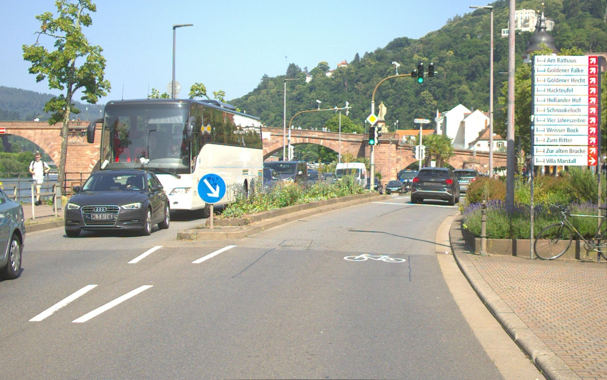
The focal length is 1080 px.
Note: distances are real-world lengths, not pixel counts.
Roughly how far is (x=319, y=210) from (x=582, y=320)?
20.7 metres

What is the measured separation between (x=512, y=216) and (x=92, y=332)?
401 inches

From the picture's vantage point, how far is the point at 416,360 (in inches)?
336

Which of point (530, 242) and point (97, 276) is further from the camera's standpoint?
point (530, 242)

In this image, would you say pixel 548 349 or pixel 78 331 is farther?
pixel 78 331

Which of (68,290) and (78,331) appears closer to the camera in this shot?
(78,331)

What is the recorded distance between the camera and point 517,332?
9.75m

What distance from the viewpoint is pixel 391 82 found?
1916 inches

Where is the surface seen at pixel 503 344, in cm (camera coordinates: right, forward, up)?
(175, 940, -136)

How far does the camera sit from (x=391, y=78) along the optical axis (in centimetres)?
4857

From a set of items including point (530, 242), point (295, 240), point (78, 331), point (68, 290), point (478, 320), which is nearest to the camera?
point (78, 331)

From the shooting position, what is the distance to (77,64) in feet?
119

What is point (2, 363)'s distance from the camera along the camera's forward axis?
8.21m

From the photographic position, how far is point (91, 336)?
953cm

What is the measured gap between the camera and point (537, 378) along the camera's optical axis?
25.9ft

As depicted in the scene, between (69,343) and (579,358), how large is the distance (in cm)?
420

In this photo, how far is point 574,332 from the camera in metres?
9.67

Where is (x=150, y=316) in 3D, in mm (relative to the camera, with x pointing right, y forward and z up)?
(-1490, 10703, -1281)

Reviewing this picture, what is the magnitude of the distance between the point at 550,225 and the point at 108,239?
8639mm

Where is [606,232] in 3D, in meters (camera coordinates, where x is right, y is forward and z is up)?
(4.95, 17.54, -0.74)

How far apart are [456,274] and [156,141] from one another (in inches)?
680

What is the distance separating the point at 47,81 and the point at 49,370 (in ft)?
96.5

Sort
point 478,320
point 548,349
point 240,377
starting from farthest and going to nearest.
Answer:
point 478,320, point 548,349, point 240,377
